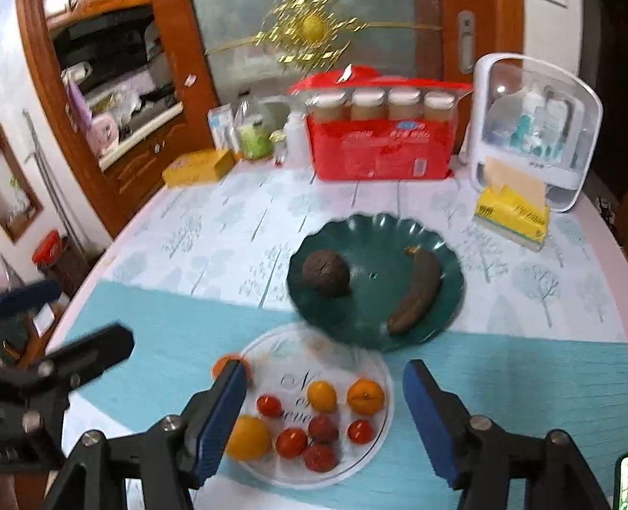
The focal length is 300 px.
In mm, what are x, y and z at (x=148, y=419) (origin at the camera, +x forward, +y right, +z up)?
(296, -220, -207)

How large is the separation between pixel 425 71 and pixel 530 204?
0.416 m

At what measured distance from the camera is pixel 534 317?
0.321m

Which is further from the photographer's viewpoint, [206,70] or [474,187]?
[206,70]

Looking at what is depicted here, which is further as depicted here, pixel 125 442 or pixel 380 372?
pixel 380 372

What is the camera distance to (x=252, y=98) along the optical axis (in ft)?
2.070

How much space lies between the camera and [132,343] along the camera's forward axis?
118 millimetres

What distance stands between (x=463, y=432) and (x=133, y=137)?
179.0cm

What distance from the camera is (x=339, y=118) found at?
1.627 ft

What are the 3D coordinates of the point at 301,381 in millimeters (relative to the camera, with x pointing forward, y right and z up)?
(318, -15, -145)

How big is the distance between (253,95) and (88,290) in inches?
22.94

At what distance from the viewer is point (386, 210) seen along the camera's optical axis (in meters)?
0.520

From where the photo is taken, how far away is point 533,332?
305 millimetres

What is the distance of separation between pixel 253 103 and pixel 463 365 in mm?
688

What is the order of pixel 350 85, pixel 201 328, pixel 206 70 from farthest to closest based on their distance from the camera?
pixel 206 70 > pixel 350 85 > pixel 201 328

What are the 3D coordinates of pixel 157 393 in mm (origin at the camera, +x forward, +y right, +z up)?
(322, -213, -179)

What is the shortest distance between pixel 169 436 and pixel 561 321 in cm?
46.4

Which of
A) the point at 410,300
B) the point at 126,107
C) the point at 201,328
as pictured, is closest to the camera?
the point at 410,300

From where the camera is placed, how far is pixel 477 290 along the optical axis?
369mm

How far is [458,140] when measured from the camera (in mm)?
643

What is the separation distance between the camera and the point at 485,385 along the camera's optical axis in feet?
0.895

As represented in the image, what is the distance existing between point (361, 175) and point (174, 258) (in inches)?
15.87

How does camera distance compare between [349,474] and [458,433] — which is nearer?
[458,433]
